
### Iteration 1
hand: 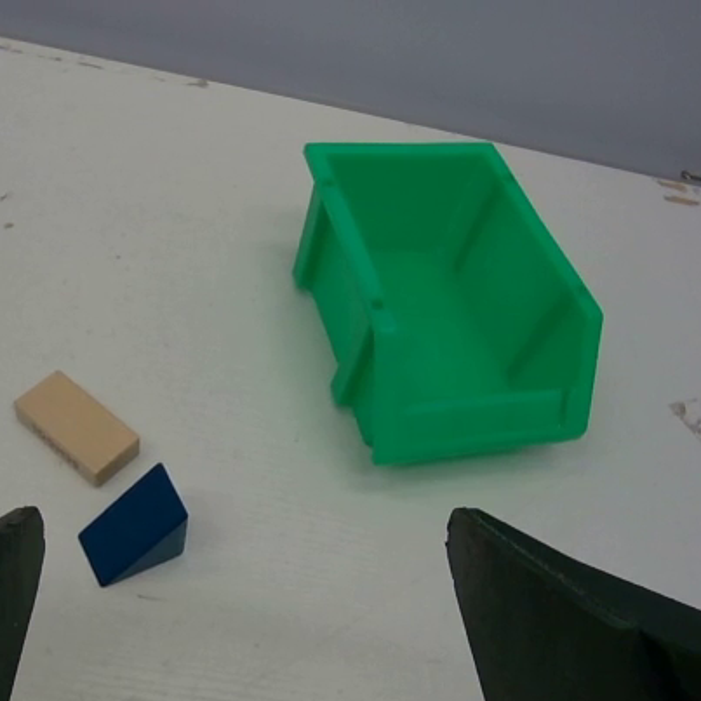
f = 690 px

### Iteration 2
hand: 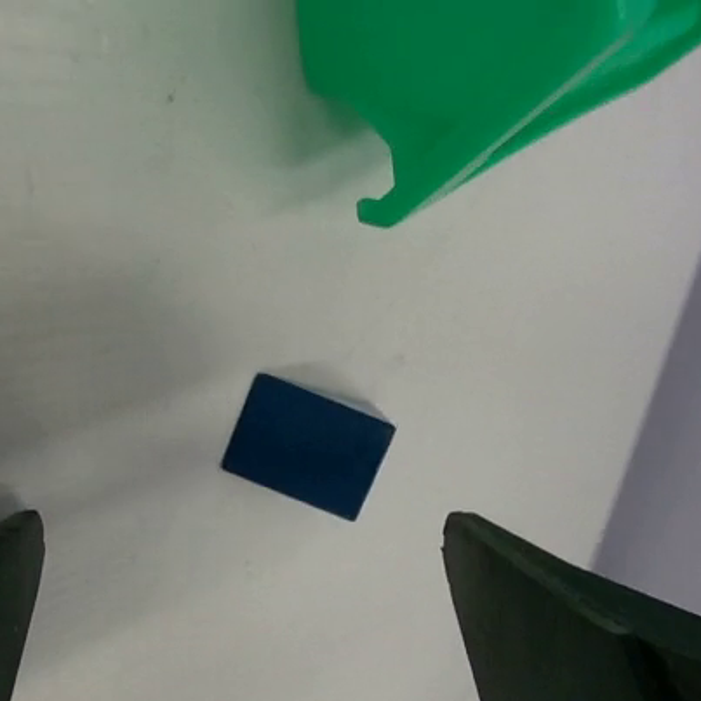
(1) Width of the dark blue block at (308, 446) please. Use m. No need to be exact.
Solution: 0.04
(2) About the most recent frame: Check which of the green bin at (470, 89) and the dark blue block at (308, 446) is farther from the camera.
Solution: dark blue block
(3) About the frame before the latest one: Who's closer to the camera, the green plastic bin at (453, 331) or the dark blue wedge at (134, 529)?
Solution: dark blue wedge
